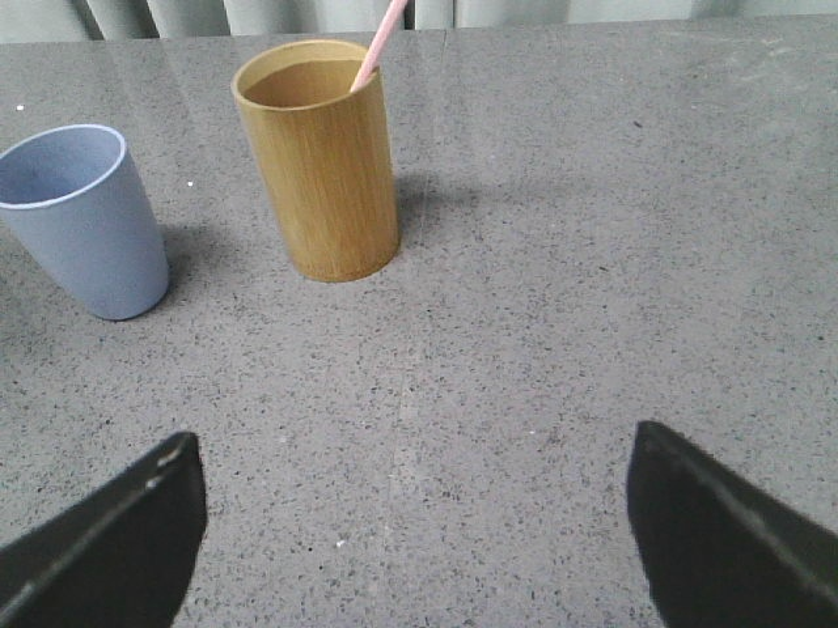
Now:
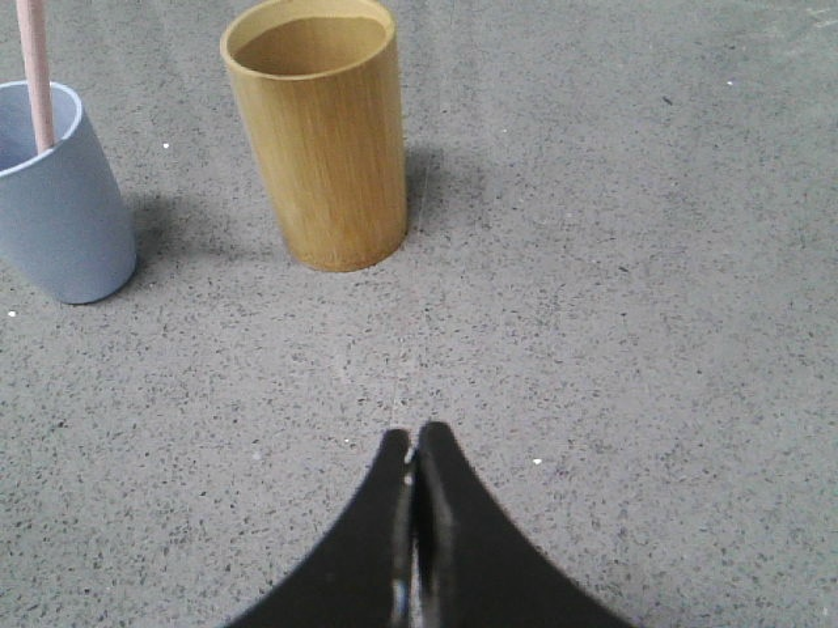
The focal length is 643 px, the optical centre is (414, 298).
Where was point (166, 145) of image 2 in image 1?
[191, 184]
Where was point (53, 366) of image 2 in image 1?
[98, 374]
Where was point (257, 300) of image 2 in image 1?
[277, 309]
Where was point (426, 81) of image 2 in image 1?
[420, 118]
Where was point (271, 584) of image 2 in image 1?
[301, 544]
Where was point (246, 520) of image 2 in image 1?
[276, 493]
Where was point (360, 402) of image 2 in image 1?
[373, 390]
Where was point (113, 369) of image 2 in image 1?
[152, 373]
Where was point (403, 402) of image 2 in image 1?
[411, 388]
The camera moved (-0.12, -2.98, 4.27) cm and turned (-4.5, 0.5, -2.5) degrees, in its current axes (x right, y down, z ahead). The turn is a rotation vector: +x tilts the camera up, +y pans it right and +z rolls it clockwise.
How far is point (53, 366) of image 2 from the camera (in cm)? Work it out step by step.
Same point in image 1: (98, 374)
Lens distortion: small
With the camera's turn undone = (98, 374) rotated by (4.5, -0.5, 2.5) degrees = (91, 309)
Disparity in y = 309 - 366 = -57 px
Pixels from centre = 309 - 298 = 11 px
Depth = (focal length * move down - pixels from centre * move ahead) / disparity = (643 * (-2.98) - 11 * 4.27) / (-57) = (-1916.14 - 46.97) / (-57) = -1963.11 / (-57) = 34.4 cm
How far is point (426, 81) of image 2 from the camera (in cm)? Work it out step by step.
Same point in image 1: (420, 118)
Lens distortion: small
With the camera's turn undone = (420, 118) rotated by (4.5, -0.5, 2.5) degrees = (424, 63)
Disparity in y = 63 - 81 = -18 px
Pixels from centre = 63 - 298 = -235 px
Depth = (focal length * move down - pixels from centre * move ahead) / disparity = (643 * (-2.98) - (-235) * 4.27) / (-18) = (-1916.14 - (-1003.45)) / (-18) = -912.69 / (-18) = 50.7 cm
